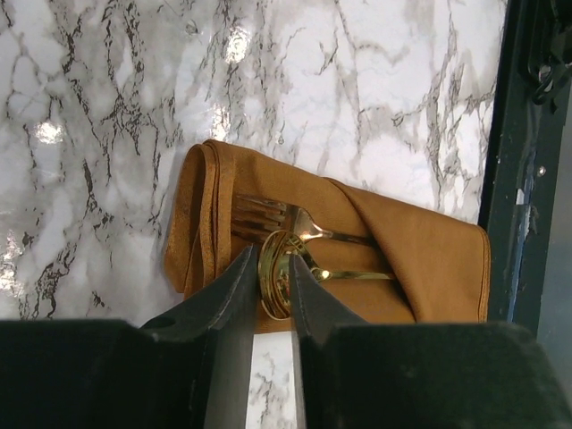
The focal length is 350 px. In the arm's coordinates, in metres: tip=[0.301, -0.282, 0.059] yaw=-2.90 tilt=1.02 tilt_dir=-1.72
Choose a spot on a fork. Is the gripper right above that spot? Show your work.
Fork: at (256, 216)
Spot straight below the gripper: (236, 256)
Offset right in the image ≈ 0.006 m
Offset up in the image ≈ 0.020 m
Image right, in the arm's axes = (cos(yaw), sin(yaw)) = (cos(-2.90), sin(-2.90)) = (-0.971, -0.239)
Image up, in the arm's axes = (-sin(yaw), cos(yaw)) = (0.239, -0.971)
Move = offset right · image right + offset up · image up = 0.006 · (-0.971, -0.239) + 0.020 · (0.239, -0.971) = (-0.001, -0.021) m
Goal = tip + move = (0.301, -0.282) + (-0.001, -0.021) = (0.300, -0.303) m
Length of the move = √((-0.001)² + (-0.021)²) = 0.021 m
Lined up (within 0.02 m)? 0.021 ≥ 0.02, so no
